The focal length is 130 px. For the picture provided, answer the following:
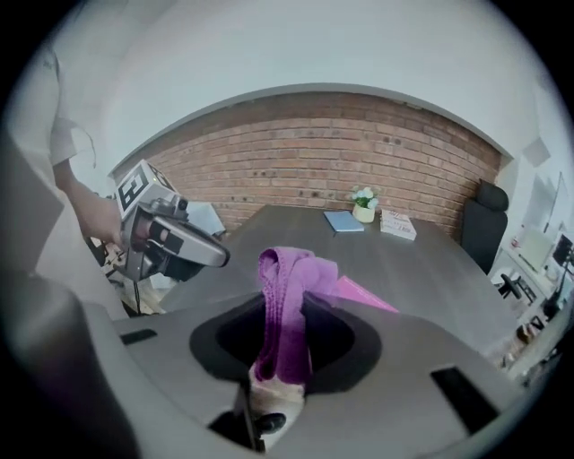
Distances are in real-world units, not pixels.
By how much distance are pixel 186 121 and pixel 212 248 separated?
1172 mm

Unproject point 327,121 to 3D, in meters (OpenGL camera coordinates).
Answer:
(0.226, 0.571, -0.606)

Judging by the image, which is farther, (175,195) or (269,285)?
(175,195)

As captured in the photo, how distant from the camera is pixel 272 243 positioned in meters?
0.519

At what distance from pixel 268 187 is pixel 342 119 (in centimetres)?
60.0

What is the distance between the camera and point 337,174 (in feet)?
2.389

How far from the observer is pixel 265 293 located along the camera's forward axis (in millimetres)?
99

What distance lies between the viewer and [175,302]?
0.898 ft

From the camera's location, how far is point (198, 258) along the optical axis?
0.142 meters

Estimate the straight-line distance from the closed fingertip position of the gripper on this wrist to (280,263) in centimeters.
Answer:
2.3

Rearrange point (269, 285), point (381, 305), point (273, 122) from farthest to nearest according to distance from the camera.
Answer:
point (273, 122)
point (381, 305)
point (269, 285)

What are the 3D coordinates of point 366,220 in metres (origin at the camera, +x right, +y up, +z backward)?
(0.424, 0.036, -0.652)

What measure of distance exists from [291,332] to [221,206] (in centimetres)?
112.9

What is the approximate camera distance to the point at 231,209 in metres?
1.031

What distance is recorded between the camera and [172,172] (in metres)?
1.031

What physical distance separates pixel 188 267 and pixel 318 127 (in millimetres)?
829

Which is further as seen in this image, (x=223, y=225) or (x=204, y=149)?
(x=223, y=225)

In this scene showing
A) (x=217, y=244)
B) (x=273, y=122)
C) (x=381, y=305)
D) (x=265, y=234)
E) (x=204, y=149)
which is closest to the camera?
(x=217, y=244)

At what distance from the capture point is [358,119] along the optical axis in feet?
1.825

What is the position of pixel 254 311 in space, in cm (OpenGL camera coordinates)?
(-2.1, -5.7, -8.1)

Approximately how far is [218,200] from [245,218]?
10.93 inches

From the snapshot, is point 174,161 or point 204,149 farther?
point 174,161

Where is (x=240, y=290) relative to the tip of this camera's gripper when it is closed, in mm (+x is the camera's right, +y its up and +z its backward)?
(-113, -115, -225)

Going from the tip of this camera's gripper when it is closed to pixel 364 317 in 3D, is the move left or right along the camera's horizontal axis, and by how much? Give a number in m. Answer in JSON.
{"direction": "right", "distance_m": 0.047}

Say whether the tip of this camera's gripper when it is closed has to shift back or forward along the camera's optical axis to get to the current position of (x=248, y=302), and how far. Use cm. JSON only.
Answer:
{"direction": "back", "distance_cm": 2.2}

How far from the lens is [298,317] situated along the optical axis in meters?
0.091

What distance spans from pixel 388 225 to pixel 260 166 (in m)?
0.805
